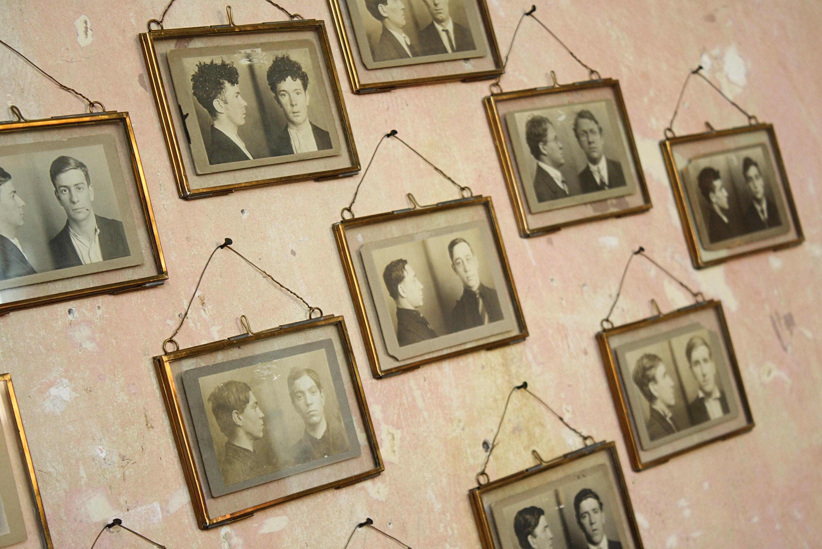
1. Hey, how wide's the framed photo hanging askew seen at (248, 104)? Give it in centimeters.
14.3
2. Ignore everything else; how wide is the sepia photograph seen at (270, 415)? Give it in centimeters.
11.9
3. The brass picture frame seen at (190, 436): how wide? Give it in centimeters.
14.5
